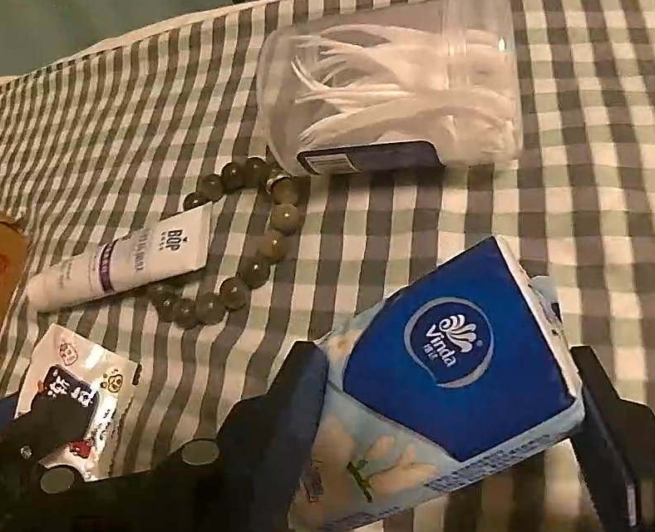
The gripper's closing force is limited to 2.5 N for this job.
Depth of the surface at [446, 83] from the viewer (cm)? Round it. approx. 16 cm
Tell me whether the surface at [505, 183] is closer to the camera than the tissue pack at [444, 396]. no
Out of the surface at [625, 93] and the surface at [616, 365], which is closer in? the surface at [616, 365]
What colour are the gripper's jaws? Black.
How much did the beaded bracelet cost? Can't tell from the photo.
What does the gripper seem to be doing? It seems to be picking up or holding a pack of tissues over a checked cloth.
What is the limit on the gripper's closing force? The closing force is limited to 2.5 N.
